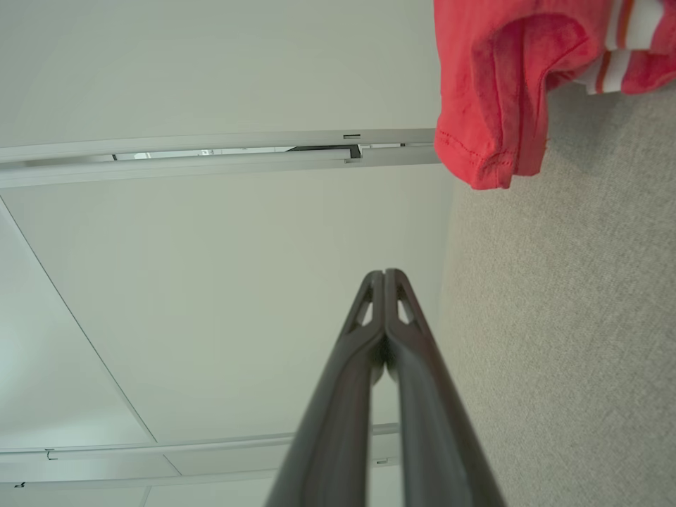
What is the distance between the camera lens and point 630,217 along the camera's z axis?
14.1 centimetres

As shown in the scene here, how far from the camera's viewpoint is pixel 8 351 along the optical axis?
101.1 cm

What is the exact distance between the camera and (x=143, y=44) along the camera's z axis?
629 millimetres

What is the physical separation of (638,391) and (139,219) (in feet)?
2.931

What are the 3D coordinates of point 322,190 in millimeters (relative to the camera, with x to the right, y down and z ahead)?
(-33, -138, 770)

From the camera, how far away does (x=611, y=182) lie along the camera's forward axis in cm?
15.0

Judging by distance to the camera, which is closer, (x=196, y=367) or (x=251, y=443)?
(x=196, y=367)

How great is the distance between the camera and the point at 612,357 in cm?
15.6

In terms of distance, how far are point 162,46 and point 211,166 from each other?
8.77 inches

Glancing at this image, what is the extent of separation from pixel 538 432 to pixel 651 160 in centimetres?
19.1

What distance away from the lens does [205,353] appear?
3.429 feet

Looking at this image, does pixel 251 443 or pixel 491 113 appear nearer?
pixel 491 113

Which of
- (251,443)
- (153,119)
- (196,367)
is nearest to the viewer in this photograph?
(153,119)

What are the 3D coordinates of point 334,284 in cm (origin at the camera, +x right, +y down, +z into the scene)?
(-0.8, 7.9, 90.6)

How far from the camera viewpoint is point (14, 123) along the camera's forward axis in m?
0.705

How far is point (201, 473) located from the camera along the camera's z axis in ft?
4.758

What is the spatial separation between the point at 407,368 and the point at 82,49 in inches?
32.15
